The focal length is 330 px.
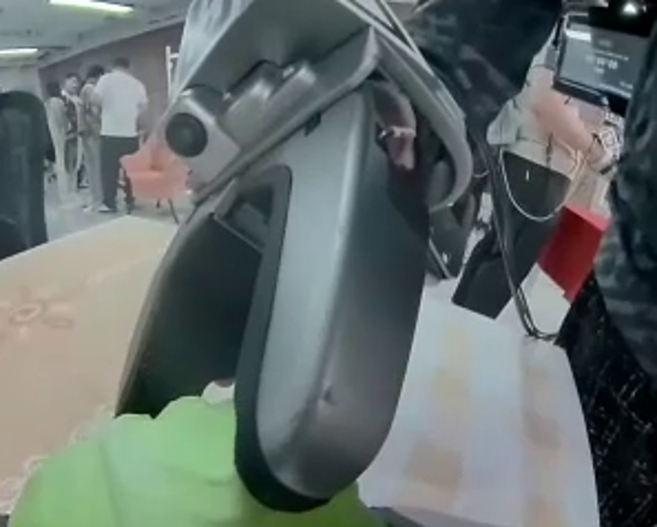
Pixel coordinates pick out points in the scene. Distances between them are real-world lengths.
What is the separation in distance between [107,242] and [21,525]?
0.413 meters

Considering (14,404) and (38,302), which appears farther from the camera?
(38,302)

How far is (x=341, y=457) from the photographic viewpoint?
5.0cm

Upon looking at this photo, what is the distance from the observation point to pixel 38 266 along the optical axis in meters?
0.289

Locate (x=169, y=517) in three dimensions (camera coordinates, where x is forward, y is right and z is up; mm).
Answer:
(46, -26, -48)

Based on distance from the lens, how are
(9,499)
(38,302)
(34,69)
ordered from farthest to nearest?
1. (34,69)
2. (38,302)
3. (9,499)

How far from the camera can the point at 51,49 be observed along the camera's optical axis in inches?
130.80

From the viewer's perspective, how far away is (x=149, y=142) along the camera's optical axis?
303.8cm

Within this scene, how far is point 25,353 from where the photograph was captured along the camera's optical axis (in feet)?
0.548

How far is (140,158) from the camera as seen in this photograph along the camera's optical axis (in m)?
2.889

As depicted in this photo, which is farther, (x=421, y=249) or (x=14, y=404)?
(x=14, y=404)

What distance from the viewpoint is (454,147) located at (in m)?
0.111

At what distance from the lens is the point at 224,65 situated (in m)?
0.113

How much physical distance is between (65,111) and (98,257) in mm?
4059

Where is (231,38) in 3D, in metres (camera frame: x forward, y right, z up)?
(0.104, -0.026, 0.076)

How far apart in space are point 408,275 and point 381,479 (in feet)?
0.433

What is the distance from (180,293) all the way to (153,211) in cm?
339.9

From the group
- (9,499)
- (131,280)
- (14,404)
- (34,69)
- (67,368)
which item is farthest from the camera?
(34,69)

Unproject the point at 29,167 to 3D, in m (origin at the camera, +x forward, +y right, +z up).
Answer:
(0.532, -0.606, 0.253)

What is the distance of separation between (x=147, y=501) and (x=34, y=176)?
80.6 cm

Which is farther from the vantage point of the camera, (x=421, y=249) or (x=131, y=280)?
(x=131, y=280)

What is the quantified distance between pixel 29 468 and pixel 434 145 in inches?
8.78

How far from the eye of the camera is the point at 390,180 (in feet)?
0.277
